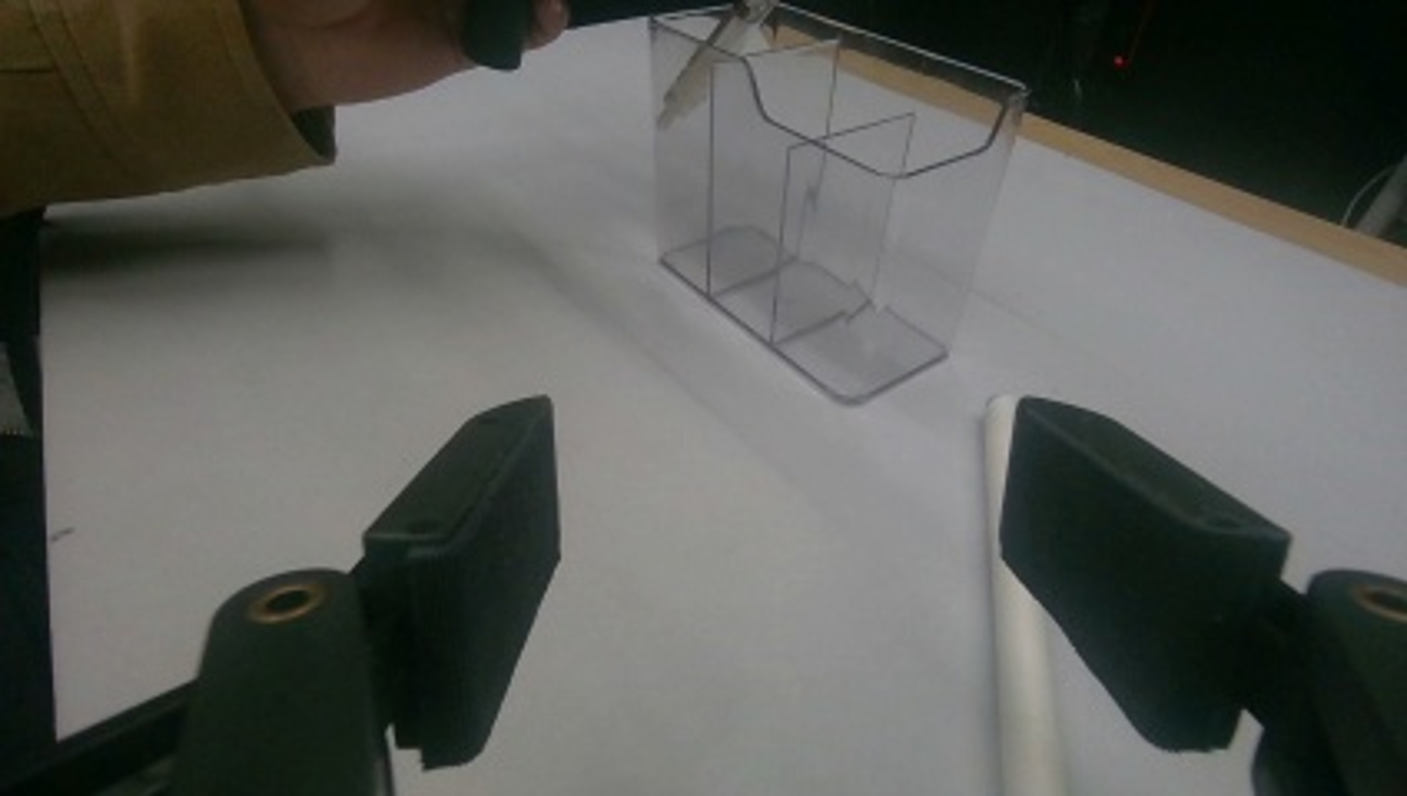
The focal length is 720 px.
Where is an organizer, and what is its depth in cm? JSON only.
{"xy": [857, 134], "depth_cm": 24.1}
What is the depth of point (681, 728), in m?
0.17
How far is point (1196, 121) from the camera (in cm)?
163.7
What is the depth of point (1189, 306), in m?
0.31
